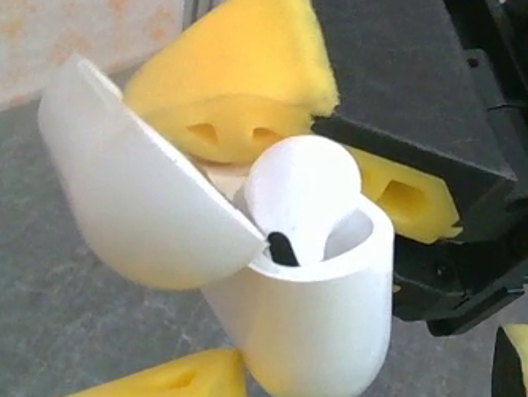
In reality, the white earbud near <300, 189> is 1.5 centimeters wide.
